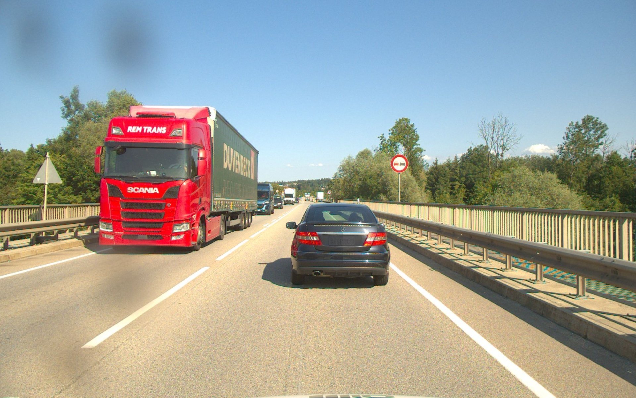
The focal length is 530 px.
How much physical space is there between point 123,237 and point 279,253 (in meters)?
4.10

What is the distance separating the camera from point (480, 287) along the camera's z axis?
9024 millimetres

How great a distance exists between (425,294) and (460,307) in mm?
966

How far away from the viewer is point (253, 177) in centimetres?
2776

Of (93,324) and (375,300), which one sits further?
(375,300)

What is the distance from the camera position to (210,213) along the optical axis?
1629 cm

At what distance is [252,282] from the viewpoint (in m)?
9.52

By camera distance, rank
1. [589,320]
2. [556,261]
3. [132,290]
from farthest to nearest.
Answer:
[132,290], [556,261], [589,320]

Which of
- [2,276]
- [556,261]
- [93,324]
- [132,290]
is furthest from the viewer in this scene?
[2,276]

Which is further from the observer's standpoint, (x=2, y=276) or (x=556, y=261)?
(x=2, y=276)

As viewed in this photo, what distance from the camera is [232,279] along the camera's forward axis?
390 inches

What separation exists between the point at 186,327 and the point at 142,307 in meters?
1.34

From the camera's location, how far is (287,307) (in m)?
7.36

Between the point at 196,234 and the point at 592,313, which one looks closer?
the point at 592,313

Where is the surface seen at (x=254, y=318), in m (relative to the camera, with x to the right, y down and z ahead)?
(-0.85, 1.45, 6.63)

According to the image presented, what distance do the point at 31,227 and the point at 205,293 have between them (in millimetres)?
7886

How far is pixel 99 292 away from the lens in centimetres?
859

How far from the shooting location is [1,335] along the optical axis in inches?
234

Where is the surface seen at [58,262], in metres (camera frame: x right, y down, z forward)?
(-6.16, 1.47, 12.45)

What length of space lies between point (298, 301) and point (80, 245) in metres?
10.8

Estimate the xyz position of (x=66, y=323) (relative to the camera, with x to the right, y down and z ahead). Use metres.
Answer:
(-3.09, 1.47, 6.44)

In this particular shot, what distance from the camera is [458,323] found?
6.47 m

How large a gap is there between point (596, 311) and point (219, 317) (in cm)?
458
